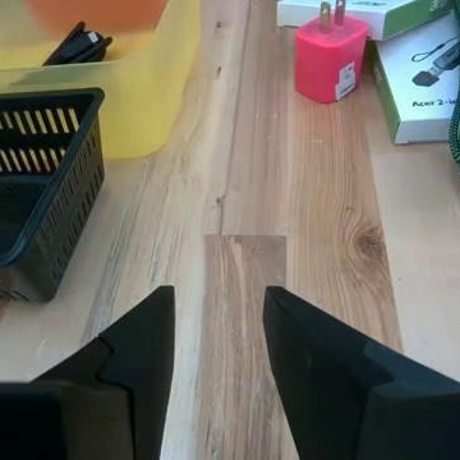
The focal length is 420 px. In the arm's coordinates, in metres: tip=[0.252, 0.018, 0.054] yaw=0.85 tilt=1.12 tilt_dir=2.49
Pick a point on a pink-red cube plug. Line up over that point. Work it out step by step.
Pink-red cube plug: pixel (331, 56)
Spot straight below the gripper: (237, 400)
Gap right in the image ≈ 0.073 m
Gap up in the image ≈ 0.172 m
Image right, in the arm's axes = (cos(yaw), sin(yaw)) = (cos(0.85), sin(0.85)) = (0.660, 0.751)
Image up, in the arm's axes = (-sin(yaw), cos(yaw)) = (-0.751, 0.660)
Move = gap right × image right + gap up × image up = 0.073 × (0.660, 0.751) + 0.172 × (-0.751, 0.660) = (-0.081, 0.168) m
Goal = tip + move = (0.252, 0.018) + (-0.081, 0.168) = (0.171, 0.186) m
Length of the move = √((-0.081)² + 0.168²) = 0.187 m
Lined up before moving (within 0.02 m)? 0.187 ≥ 0.02, so no
